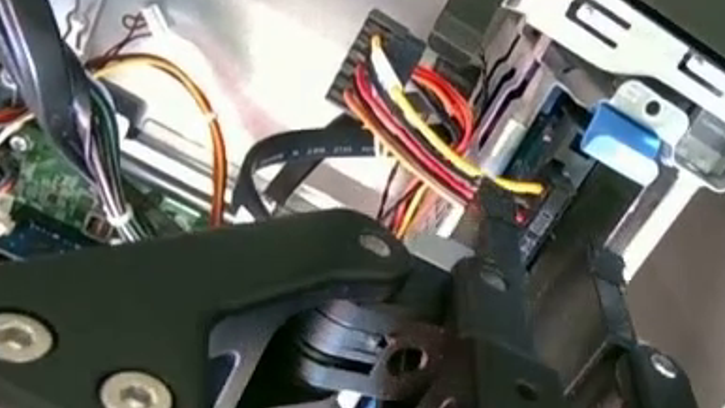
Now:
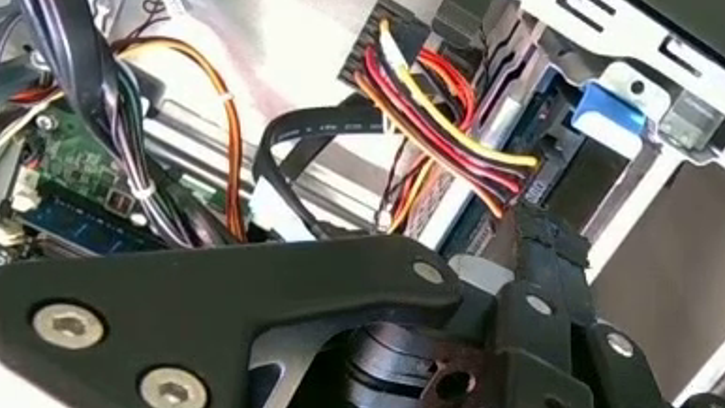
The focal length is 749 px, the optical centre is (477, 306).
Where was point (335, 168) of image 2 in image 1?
[326, 191]
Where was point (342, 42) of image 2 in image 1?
[333, 60]
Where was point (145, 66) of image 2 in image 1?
[125, 84]
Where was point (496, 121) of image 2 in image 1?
[498, 144]
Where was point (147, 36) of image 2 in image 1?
[127, 53]
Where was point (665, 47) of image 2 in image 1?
[685, 65]
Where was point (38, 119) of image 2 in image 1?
[12, 140]
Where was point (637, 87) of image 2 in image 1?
[652, 108]
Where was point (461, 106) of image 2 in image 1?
[458, 127]
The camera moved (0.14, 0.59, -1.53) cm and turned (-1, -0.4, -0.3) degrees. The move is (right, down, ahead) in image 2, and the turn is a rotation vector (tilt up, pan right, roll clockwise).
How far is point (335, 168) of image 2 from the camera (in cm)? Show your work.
Same point in image 1: (326, 191)
Lens distortion: small
With the camera's turn undone = (326, 191) rotated by (1, 0.4, 0.3) degrees = (332, 177)
Disparity in y = 177 − 168 = 9 px, too small to triangulate
Estimated depth ≈ 33.8 cm
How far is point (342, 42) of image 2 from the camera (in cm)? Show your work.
Same point in image 1: (333, 60)
Lens distortion: small
With the camera's turn undone = (333, 60) rotated by (1, 0.4, 0.3) degrees = (339, 45)
Disparity in x = 339 − 342 = -3 px, too small to triangulate
Estimated depth ≈ 31.4 cm
